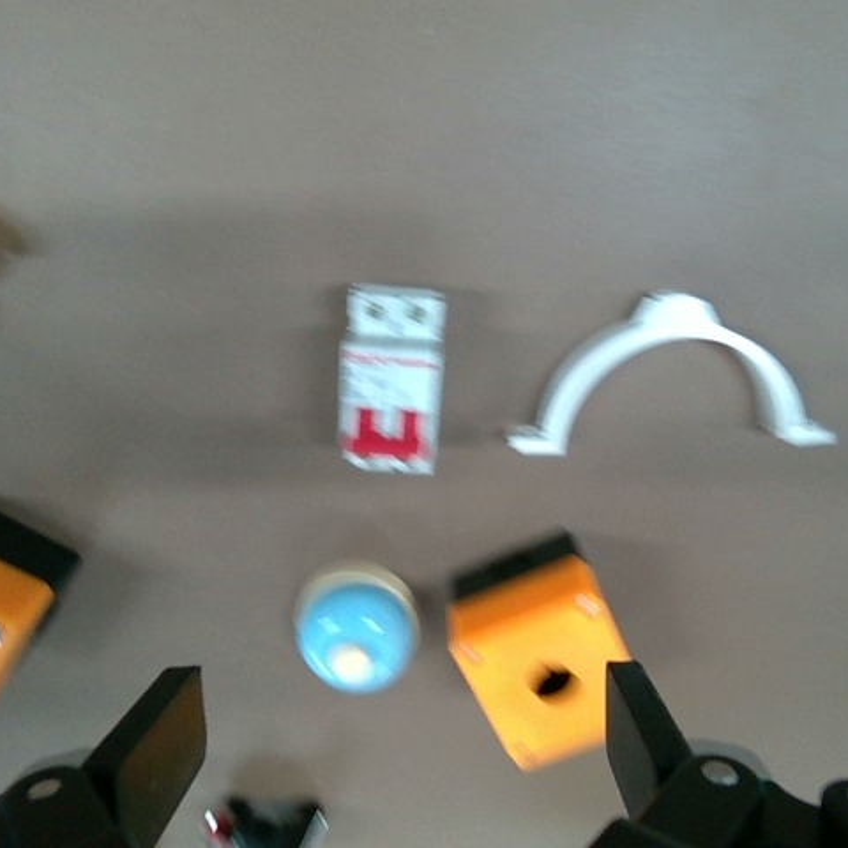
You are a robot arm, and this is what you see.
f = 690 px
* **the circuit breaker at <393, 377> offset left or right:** 1.0 centimeters to the left
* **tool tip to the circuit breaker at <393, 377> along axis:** 11.2 centimeters
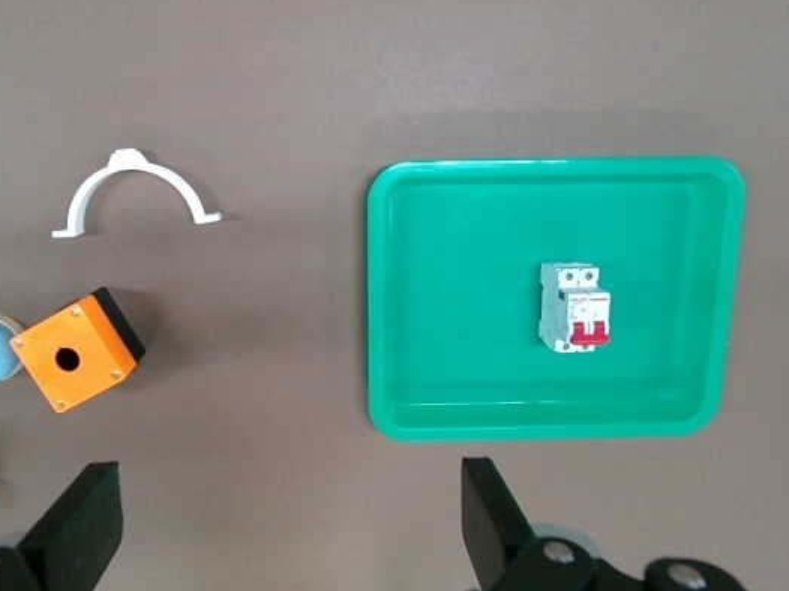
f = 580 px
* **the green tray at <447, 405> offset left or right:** 13.1 centimeters to the right
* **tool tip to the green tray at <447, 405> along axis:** 39.3 centimeters
